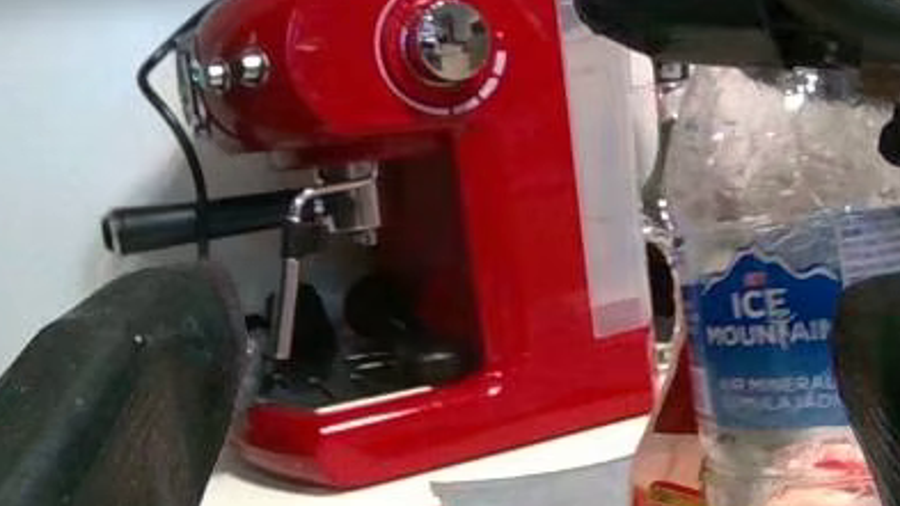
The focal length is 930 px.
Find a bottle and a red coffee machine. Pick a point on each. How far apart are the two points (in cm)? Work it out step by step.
Bottle: pixel (793, 211), depth ≈ 20.1 cm
Red coffee machine: pixel (447, 97), depth ≈ 49.6 cm
Offset in the image plane ≈ 10.0 cm
Depth offset = 49.6 - 20.1 = 29.5 cm
Straight-line distance = √(offset in the image plane² + depth offset²) = √(10.0² + 29.5²) = 31.1 cm
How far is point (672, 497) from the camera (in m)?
0.298
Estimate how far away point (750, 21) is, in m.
0.141
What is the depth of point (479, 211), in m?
0.511
